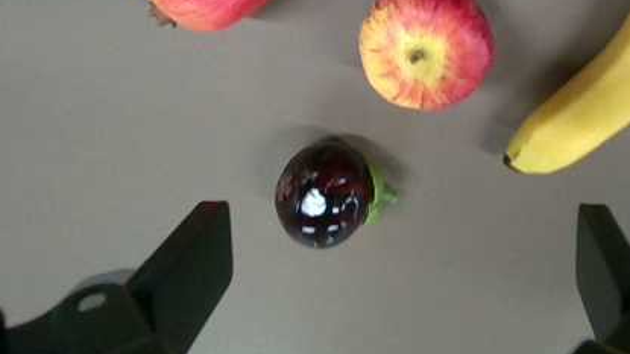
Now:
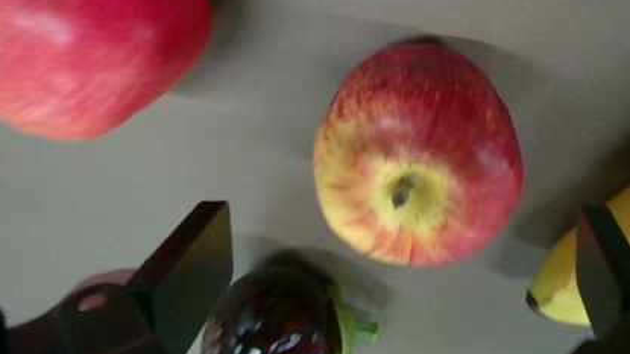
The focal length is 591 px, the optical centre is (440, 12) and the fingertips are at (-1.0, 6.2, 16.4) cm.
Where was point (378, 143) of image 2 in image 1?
[401, 21]
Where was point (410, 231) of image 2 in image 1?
[421, 82]
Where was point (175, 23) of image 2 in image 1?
out of view
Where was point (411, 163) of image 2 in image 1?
[422, 35]
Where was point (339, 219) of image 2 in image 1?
[376, 73]
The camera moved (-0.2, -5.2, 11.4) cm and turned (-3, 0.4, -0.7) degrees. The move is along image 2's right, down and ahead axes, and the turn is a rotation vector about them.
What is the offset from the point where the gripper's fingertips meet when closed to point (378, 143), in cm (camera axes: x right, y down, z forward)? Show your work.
Match in image 1: (401, 21)
Lens distortion: small
With the camera's turn undone = (401, 21) rotated by (3, -0.4, 0.7) degrees = (397, -10)
Parallax in y = -10 − 143 = -153 px
Pixels from centre = -10 − 12 = -22 px
Depth = (focal length × move down − pixels from centre × move ahead) ÷ parallax = (591 × (-5.2) − (-22) × 11.4) ÷ (-153) = (-3073.2 − (-250.8)) ÷ (-153) = -2822.4 ÷ (-153) = 18.4 cm
Right of the camera = (x − centre x) × depth ÷ focal length = (378 − 440) × 18.4 ÷ 591 = -1.9 cm
Down from the camera = (y − centre y) × depth ÷ focal length = (143 − 12) × 18.4 ÷ 591 = 4.1 cm
From the fingertips = (right, down, depth) − fingertips = (-1.9, 4.1, 18.4) − (-1.0, 6.2, 16.4) = (-0.9, -2.1, 2.0) cm
Between the fingers? no
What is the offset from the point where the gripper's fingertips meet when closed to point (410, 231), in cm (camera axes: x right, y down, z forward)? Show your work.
Match in image 1: (421, 82)
Lens distortion: small
With the camera's turn undone = (421, 82) rotated by (3, -0.4, 0.7) degrees = (416, 51)
Parallax in y = 51 − 231 = -180 px
Pixels from centre = 51 − 12 = 39 px
Depth = (focal length × move down − pixels from centre × move ahead) ÷ parallax = (591 × (-5.2) − 39 × 11.4) ÷ (-180) = (-3073.2 − 444.6) ÷ (-180) = -3517.8 ÷ (-180) = 19.5 cm
Right of the camera = (x − centre x) × depth ÷ focal length = (410 − 440) × 19.5 ÷ 591 = -1.0 cm
Down from the camera = (y − centre y) × depth ÷ focal length = (231 − 12) × 19.5 ÷ 591 = 7.2 cm
From the fingertips = (right, down, depth) − fingertips = (-1.0, 7.2, 19.5) − (-1.0, 6.2, 16.4) = (0.0, 1.0, 3.1) cm
Between the fingers? no
